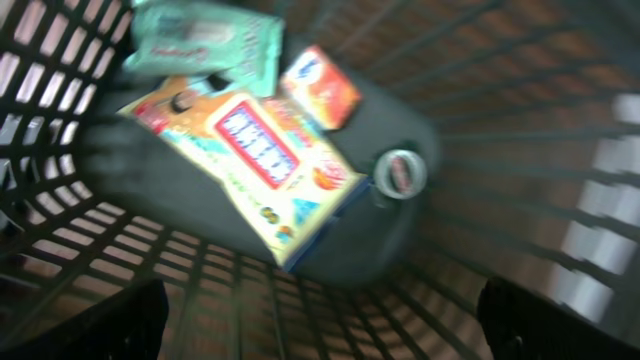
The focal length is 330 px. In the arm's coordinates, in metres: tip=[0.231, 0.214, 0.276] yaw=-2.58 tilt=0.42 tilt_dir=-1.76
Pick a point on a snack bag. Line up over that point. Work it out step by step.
Snack bag: at (316, 84)
Spot straight below the gripper: (252, 181)
Gap right in the image ~ 0.066 m
Gap up in the image ~ 0.094 m
Image right, in the arm's axes = (cos(yaw), sin(yaw)) = (cos(-2.58), sin(-2.58)) = (-0.846, -0.533)
Image up, in the arm's axes = (-sin(yaw), cos(yaw)) = (0.533, -0.846)
Move = gap right * image right + gap up * image up = 0.066 * (-0.846, -0.533) + 0.094 * (0.533, -0.846) = (-0.006, -0.115) m
New position = tip + move = (0.231, 0.214) + (-0.006, -0.115) = (0.225, 0.099) m
Length of the move = sqrt((-0.006)**2 + (-0.115)**2) = 0.115 m
Already lined up (within 0.02 m)? 0.115 >= 0.02, so no
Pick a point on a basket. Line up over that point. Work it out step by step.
Basket: at (514, 69)
Spot straight below the gripper: (252, 181)
Gap right in the image ~ 0.176 m
Gap up in the image ~ 0.092 m
Image right, in the arm's axes = (cos(yaw), sin(yaw)) = (cos(-2.58), sin(-2.58)) = (-0.846, -0.533)
Image up, in the arm's axes = (-sin(yaw), cos(yaw)) = (0.533, -0.846)
Move = gap right * image right + gap up * image up = 0.176 * (-0.846, -0.533) + 0.092 * (0.533, -0.846) = (-0.100, -0.172) m
New position = tip + move = (0.231, 0.214) + (-0.100, -0.172) = (0.131, 0.042) m
Length of the move = sqrt((-0.100)**2 + (-0.172)**2) = 0.199 m
Already lined up (within 0.02 m)? 0.199 >= 0.02, so no
